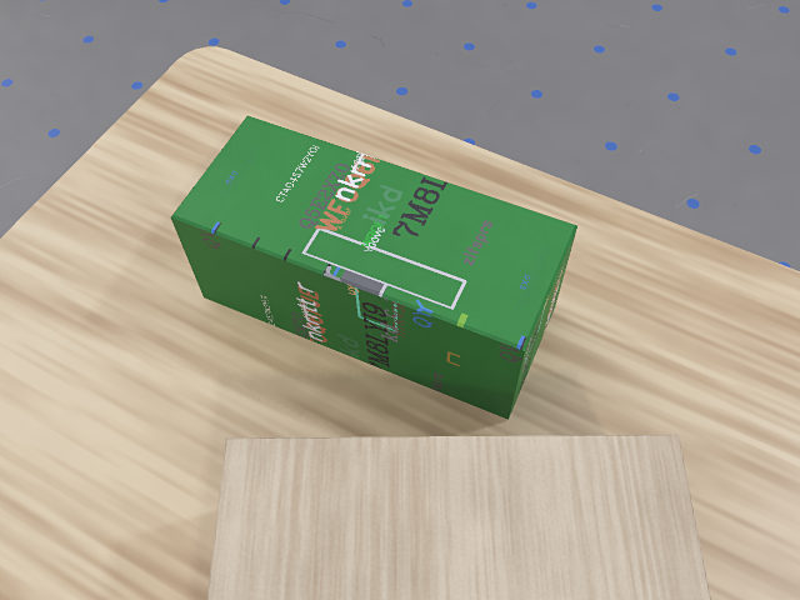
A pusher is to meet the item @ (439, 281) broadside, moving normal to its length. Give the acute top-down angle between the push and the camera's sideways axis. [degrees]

About 64°

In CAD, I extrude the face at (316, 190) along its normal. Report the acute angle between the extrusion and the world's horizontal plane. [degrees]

About 90°

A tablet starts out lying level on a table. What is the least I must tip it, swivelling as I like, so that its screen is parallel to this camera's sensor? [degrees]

About 32°

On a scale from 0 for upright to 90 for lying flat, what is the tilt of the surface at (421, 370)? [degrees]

About 0°

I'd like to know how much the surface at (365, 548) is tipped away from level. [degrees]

About 0°

